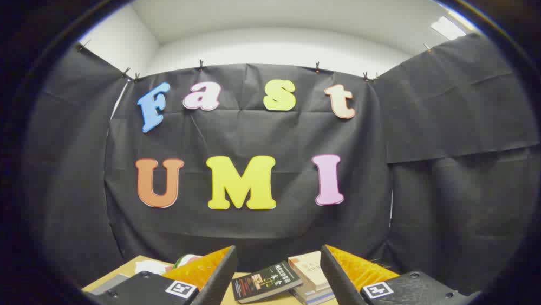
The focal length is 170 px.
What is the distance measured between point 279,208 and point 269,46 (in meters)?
1.41

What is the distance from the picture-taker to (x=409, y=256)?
558 millimetres

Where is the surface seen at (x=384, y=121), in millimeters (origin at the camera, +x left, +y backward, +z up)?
(-762, -991, 267)

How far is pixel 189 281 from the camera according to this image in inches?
2.68

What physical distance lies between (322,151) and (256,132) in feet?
1.25

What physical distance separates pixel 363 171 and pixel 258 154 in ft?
2.02

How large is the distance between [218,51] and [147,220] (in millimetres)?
1490

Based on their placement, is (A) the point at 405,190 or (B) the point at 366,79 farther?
(B) the point at 366,79

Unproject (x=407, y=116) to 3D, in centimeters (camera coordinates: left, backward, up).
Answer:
(-82.0, -80.0, 28.0)

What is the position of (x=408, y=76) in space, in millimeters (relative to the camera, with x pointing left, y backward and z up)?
(-872, -762, 619)

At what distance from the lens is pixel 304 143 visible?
3.142 feet

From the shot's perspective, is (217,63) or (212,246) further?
(217,63)

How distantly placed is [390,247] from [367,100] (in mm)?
1152

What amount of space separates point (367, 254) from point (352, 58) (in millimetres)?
1763

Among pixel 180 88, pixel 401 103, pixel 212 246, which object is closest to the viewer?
pixel 212 246

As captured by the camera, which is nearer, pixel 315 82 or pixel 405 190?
pixel 405 190

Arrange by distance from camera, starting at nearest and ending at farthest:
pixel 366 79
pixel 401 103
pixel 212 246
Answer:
pixel 212 246, pixel 401 103, pixel 366 79

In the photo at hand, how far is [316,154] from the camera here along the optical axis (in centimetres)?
93.7

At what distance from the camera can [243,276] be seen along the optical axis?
52.1cm

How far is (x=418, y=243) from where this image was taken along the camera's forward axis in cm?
54.7

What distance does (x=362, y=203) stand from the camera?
0.85 m

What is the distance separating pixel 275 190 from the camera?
0.87m

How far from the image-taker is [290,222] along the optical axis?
2.653 ft
